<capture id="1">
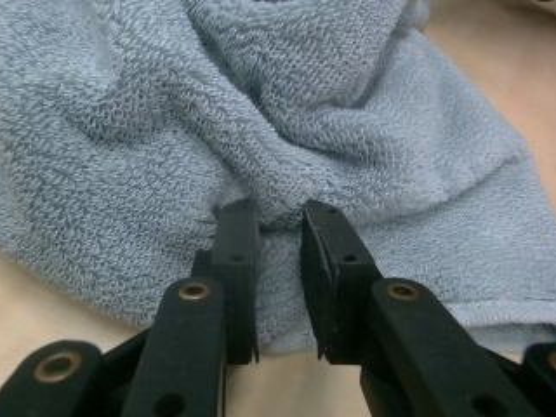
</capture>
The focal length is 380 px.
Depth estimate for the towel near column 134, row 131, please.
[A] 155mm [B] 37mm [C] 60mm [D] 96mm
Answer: D
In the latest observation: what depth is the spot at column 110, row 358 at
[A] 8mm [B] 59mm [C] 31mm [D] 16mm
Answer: B
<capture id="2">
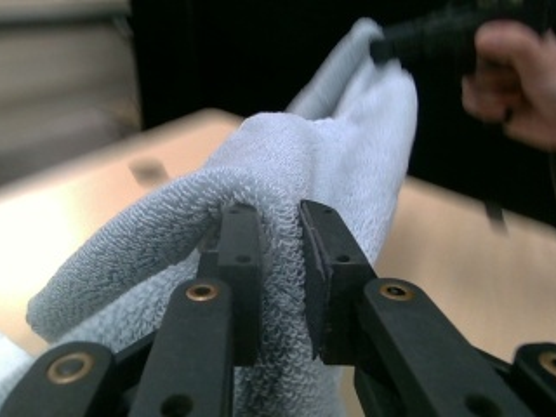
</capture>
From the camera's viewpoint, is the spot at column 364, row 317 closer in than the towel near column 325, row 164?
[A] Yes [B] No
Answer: A
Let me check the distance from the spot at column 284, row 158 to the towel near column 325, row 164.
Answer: 33mm
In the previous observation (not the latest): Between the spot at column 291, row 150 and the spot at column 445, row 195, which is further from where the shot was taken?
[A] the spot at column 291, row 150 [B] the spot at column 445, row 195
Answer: B
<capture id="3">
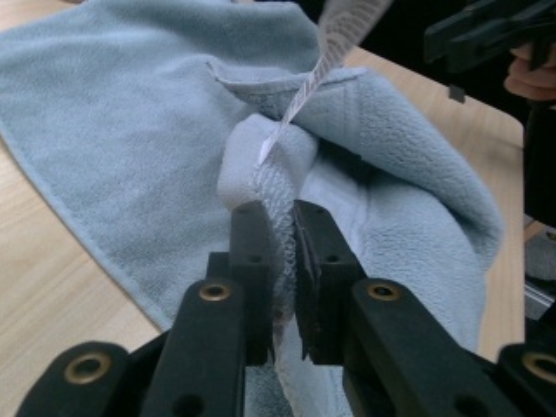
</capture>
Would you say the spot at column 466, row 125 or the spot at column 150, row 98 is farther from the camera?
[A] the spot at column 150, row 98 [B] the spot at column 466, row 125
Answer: B
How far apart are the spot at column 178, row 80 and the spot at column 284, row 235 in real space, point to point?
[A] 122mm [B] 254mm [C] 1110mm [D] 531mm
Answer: B
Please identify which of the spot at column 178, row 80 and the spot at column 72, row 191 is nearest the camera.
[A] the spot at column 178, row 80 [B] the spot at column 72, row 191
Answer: B
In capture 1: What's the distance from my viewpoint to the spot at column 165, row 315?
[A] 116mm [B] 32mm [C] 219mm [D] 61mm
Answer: D
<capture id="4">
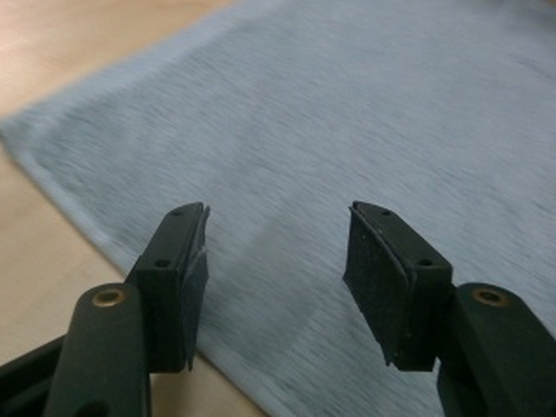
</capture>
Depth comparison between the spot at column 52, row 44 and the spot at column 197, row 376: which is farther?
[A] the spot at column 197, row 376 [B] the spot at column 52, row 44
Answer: B
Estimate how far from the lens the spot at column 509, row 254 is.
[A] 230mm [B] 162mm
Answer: B
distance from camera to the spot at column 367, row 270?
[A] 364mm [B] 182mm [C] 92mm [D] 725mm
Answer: C
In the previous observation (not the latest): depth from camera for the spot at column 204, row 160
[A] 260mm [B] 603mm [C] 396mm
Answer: A
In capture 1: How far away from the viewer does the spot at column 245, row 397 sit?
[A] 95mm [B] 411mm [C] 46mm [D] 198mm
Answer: A
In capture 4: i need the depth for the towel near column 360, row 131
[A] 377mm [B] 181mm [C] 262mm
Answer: B
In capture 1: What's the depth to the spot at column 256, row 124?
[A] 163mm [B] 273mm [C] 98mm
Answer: C
